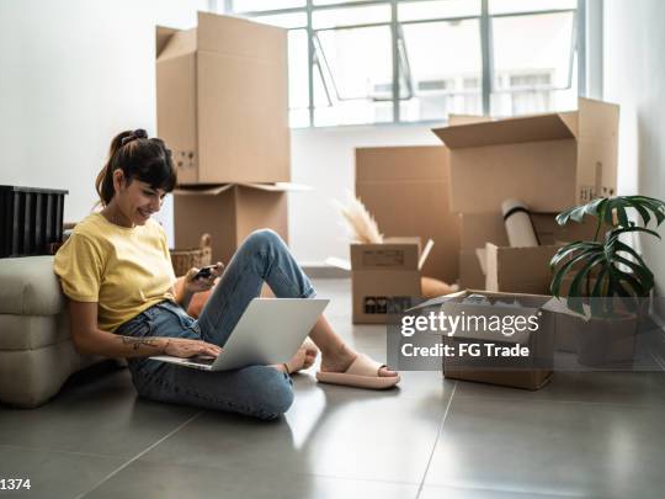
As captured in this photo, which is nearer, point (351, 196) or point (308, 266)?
point (351, 196)

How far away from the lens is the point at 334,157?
4.94 m

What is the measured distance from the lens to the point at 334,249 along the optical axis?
4.99m

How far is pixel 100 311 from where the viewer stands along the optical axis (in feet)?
5.77

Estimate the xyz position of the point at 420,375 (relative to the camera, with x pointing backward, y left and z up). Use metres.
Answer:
(-2.10, -0.27, -0.39)

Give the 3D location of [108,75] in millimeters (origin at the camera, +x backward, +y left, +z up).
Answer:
(-3771, 1264, 982)

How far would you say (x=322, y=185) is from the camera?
16.3ft

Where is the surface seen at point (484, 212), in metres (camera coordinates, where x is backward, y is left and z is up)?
(-2.98, -0.67, 0.16)

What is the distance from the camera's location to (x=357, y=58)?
4.95m

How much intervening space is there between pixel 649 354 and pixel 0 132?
2.74 m

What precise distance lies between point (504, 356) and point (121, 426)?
1064 mm

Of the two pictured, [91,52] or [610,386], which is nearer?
[610,386]

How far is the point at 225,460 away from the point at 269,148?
244 centimetres

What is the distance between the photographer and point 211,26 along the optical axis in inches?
133

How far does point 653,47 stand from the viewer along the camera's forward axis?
2510 mm

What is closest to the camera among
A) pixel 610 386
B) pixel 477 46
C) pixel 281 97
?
pixel 610 386

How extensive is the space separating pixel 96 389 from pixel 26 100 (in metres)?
1.75

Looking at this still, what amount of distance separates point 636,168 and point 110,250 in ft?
7.69

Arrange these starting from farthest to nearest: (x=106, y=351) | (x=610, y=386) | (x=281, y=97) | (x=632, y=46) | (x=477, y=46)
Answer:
1. (x=477, y=46)
2. (x=281, y=97)
3. (x=632, y=46)
4. (x=610, y=386)
5. (x=106, y=351)

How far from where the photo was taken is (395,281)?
301 centimetres

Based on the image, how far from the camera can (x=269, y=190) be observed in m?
3.62

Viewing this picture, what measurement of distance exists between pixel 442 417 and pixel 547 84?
3589 mm

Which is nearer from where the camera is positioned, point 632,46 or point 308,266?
point 632,46
